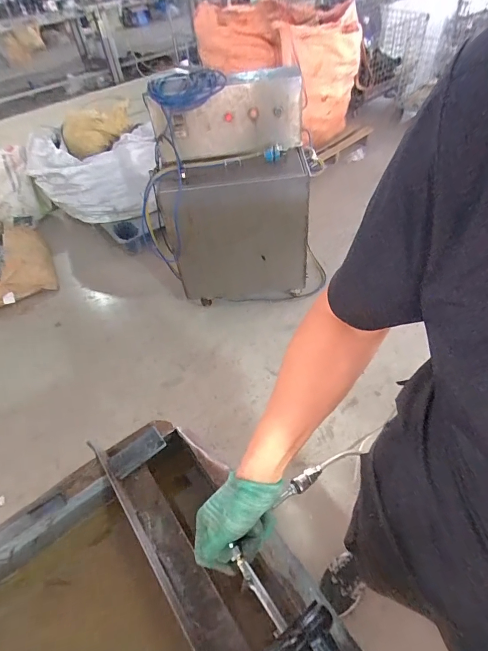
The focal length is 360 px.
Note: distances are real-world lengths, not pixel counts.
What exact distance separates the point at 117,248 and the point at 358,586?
84.70 inches

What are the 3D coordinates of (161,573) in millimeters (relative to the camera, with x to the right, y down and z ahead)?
(-112, 337, 491)

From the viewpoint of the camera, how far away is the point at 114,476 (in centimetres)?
57.5

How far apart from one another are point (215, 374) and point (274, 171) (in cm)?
94.9

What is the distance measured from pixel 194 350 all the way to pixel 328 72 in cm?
204.0

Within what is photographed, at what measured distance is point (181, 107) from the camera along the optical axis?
4.679 feet

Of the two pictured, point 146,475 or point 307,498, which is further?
point 307,498

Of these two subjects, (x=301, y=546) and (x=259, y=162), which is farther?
(x=259, y=162)

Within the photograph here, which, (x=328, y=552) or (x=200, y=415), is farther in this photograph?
(x=200, y=415)

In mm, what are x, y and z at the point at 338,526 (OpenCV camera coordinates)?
(338, 722, 1297)

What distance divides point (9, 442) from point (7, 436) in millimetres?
32

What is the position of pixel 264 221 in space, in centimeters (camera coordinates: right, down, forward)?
(9.3, -46.7, 162.0)

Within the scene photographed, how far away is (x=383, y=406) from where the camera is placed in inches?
56.77

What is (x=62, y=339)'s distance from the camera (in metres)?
2.018

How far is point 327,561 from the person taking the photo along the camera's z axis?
1222 millimetres

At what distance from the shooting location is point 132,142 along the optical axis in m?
2.352

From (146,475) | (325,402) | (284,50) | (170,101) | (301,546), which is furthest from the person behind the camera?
(284,50)

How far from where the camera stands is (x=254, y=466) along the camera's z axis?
440 millimetres

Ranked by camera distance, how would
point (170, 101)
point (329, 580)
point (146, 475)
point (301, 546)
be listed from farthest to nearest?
point (170, 101) → point (301, 546) → point (329, 580) → point (146, 475)

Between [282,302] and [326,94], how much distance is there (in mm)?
1564

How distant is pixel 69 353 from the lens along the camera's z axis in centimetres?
194.0

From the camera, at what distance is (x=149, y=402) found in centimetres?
168.7

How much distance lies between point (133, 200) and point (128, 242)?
336 millimetres
